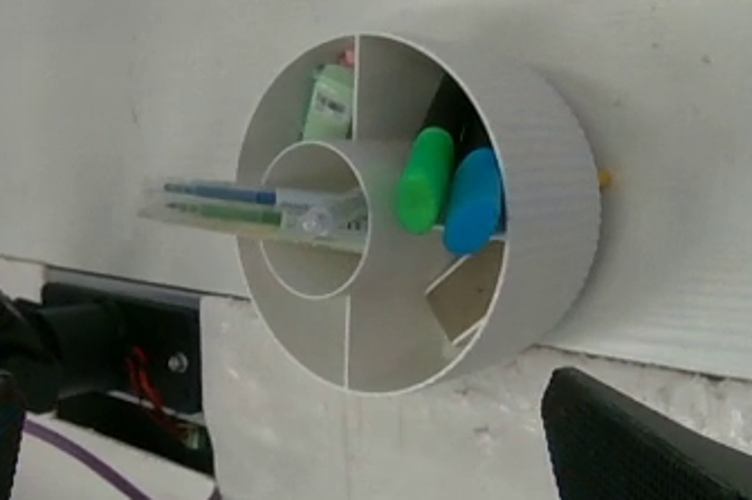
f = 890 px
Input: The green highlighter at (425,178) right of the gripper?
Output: yes
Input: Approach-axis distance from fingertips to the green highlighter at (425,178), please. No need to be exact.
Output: 0.14 m
